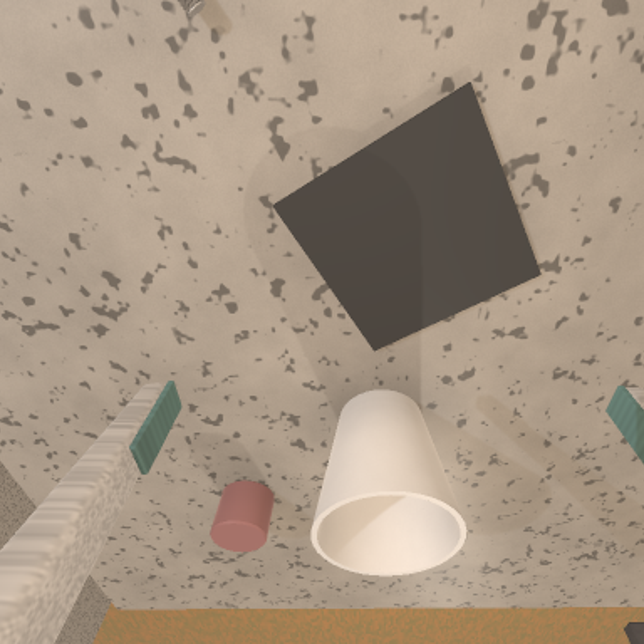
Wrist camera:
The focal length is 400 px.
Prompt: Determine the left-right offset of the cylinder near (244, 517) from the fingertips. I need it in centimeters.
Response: left: 8.7 cm

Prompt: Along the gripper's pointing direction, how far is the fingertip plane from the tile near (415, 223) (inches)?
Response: about 4.3 in

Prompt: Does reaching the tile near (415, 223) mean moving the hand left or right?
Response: right

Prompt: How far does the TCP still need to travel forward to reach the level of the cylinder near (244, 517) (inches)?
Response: about 3.3 in

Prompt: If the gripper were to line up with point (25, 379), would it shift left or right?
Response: left

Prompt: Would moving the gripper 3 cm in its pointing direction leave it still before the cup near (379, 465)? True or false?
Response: true

